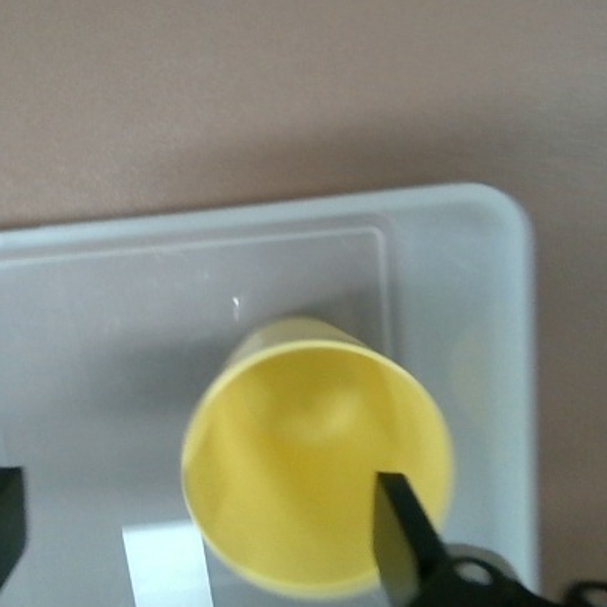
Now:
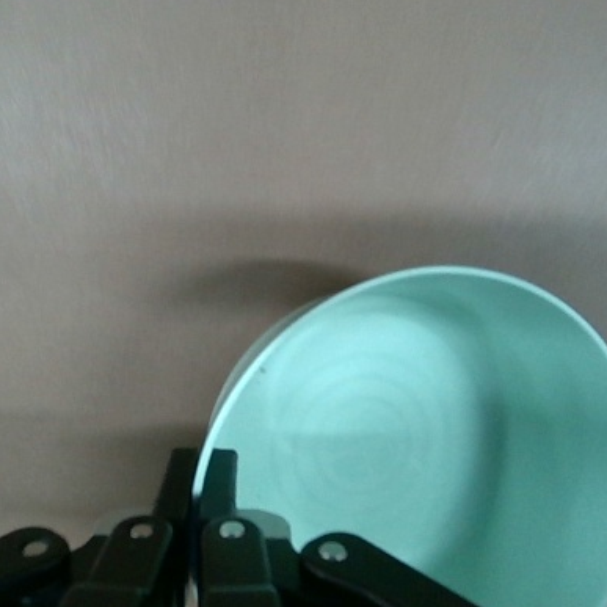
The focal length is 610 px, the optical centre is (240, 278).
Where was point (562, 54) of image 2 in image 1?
out of view
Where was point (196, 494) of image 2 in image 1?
on the gripper
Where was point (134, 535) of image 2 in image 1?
on the gripper
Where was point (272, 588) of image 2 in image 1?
on the gripper
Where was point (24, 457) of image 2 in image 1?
out of view
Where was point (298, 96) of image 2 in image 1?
out of view
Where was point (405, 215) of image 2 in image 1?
out of view
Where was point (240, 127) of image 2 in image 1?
out of view
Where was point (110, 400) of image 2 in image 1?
out of view
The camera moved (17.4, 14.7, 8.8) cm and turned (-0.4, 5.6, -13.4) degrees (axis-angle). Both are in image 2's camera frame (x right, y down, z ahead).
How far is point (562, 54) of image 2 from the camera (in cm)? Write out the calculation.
Match in image 1: out of view, so can't triangulate
Depth ≈ 18.0 cm
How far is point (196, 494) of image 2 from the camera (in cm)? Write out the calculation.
Match in image 1: it moves with the camera, so can't triangulate
Depth ≈ 13.5 cm
